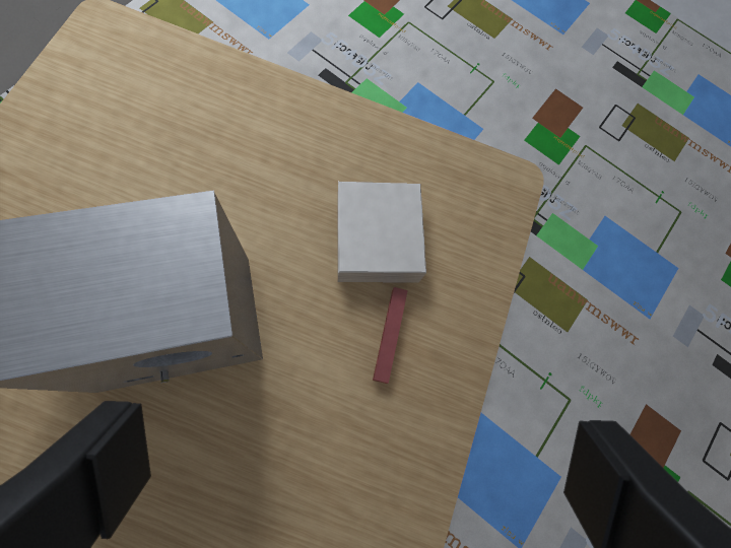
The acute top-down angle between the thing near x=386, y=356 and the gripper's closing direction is 79 degrees.
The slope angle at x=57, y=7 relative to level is 90 degrees.
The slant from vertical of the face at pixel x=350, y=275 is 2 degrees.
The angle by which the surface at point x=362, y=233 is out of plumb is 90 degrees.
